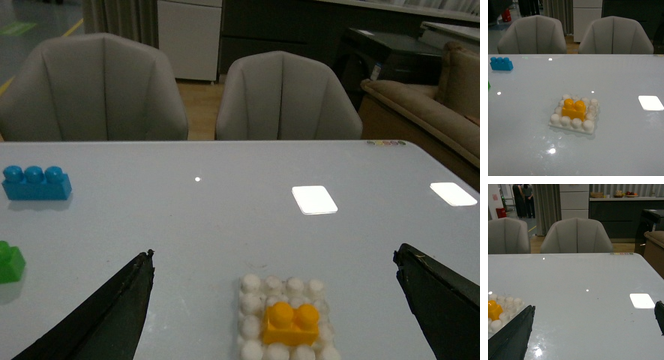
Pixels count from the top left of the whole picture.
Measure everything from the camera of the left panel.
(1) What distance lies between the green brick @ (9, 262) and the tips of the gripper?
(A) 43 cm (B) 74 cm
Solution: A
